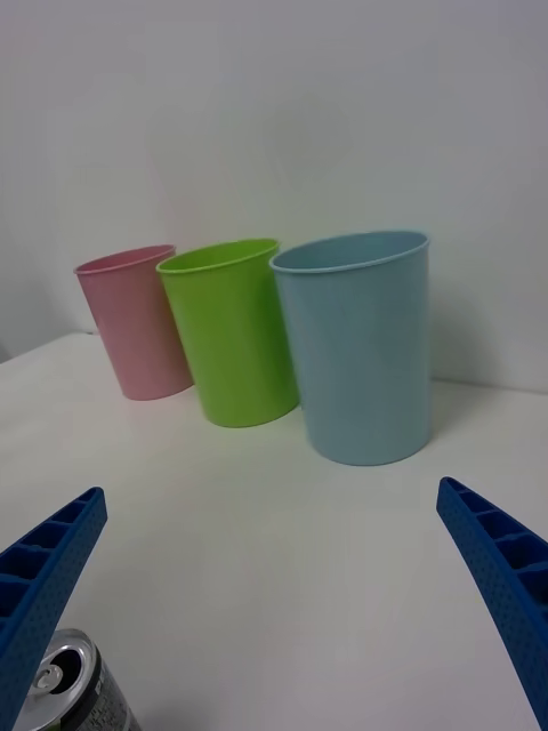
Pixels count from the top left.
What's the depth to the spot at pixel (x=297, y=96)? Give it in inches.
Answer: About 22.3 inches
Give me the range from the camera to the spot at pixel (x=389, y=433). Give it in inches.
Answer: About 18.7 inches
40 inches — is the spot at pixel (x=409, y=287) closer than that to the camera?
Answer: Yes
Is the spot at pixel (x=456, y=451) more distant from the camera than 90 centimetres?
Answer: No
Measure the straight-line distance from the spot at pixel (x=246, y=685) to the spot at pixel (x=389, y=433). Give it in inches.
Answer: About 10.6 inches
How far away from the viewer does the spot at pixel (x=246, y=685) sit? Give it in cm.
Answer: About 30.3 centimetres
